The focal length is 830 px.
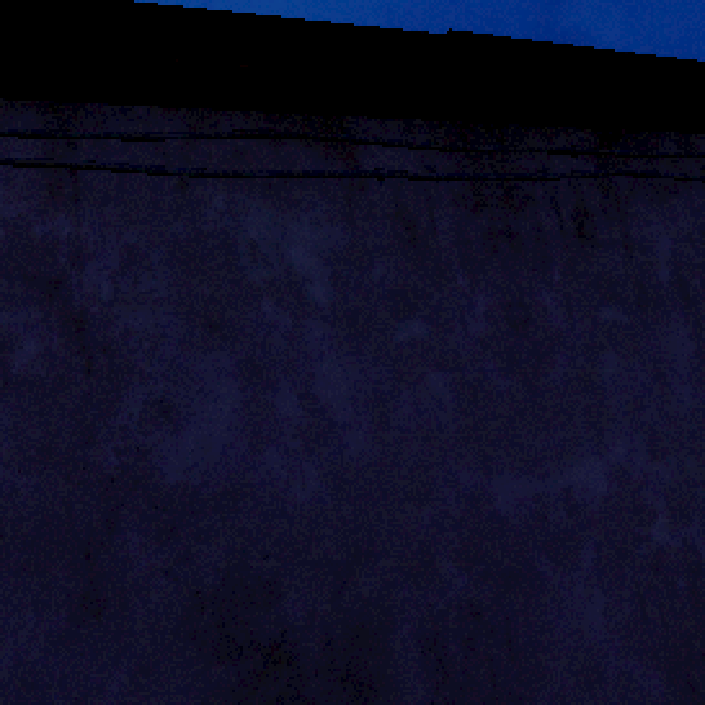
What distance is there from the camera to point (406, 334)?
7.88 ft

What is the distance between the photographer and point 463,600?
2300 mm

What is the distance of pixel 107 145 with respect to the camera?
2190 millimetres

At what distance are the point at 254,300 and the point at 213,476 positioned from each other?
1.56 feet

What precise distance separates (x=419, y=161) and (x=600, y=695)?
1.67m

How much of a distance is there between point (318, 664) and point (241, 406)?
672mm

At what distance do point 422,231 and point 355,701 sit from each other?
4.30ft

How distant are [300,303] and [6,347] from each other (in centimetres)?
74

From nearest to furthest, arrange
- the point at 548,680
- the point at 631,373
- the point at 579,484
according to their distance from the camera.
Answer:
the point at 548,680, the point at 579,484, the point at 631,373

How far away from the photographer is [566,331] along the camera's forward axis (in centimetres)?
262

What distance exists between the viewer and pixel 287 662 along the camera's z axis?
82.6 inches

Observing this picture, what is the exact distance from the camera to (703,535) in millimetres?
2653

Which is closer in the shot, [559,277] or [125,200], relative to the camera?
[125,200]

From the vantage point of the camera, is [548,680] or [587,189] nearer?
[548,680]

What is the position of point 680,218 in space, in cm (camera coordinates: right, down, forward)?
(120, -49, 291)

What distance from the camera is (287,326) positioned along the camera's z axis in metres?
2.27

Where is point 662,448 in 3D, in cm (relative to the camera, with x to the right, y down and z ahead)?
(102, 31, 266)

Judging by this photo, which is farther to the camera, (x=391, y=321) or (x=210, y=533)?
(x=391, y=321)

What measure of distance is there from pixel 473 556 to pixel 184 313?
1.04 m

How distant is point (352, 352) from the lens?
2.33 meters

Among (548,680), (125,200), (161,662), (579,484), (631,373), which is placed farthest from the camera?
(631,373)

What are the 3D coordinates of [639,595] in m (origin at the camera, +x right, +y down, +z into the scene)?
(0.88, 0.73, 2.52)

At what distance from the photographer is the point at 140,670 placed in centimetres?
198
